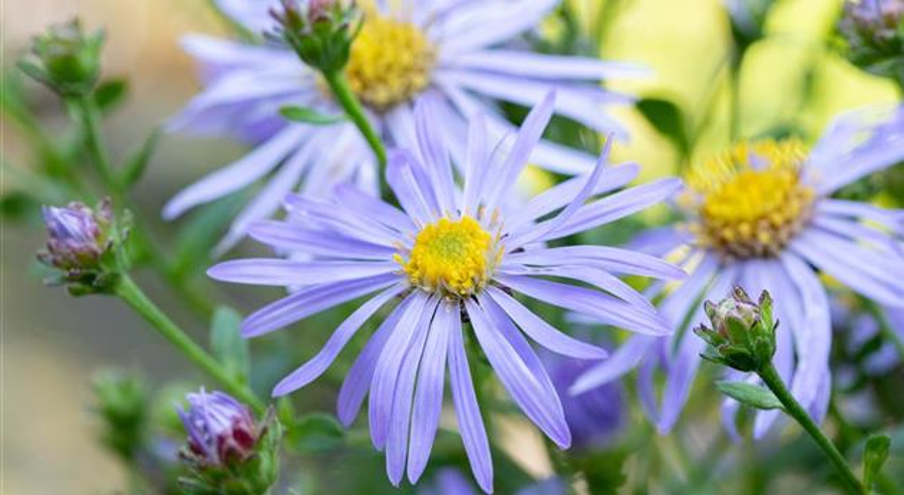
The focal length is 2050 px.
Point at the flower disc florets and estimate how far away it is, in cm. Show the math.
Location: (751, 200)
Endpoints: (699, 241), (802, 157)
Span in pixels = sqrt((802 - 699)**2 + (241 - 157)**2) = 133 px
Actual span ~ 1.4 cm
Distance from the camera = focal length * actual span / span in pixels = 2050 * 1.4 / 133 = 21.6 cm
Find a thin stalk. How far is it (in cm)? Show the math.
Location: (126, 203)
Endpoints: (75, 102), (201, 314)
Span in pixels = sqrt((201 - 75)**2 + (314 - 102)**2) = 247 px
Actual span ~ 2.8 cm
Distance from the camera = focal length * actual span / span in pixels = 2050 * 2.8 / 247 = 23.2 cm
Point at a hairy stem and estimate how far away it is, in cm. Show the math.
Location: (182, 340)
Endpoints: (118, 281), (261, 412)
Span in pixels = sqrt((261 - 118)**2 + (412 - 281)**2) = 194 px
Actual span ~ 1.9 cm
Distance from the camera = focal length * actual span / span in pixels = 2050 * 1.9 / 194 = 20.1 cm
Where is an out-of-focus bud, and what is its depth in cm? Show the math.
Location: (122, 411)
Endpoints: (115, 370), (129, 459)
Span in pixels = sqrt((129 - 115)**2 + (459 - 370)**2) = 90 px
Actual span ~ 1.1 cm
Distance from the camera = focal length * actual span / span in pixels = 2050 * 1.1 / 90 = 25.1 cm
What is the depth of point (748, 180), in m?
0.223
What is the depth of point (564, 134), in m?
0.232
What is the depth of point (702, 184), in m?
0.225
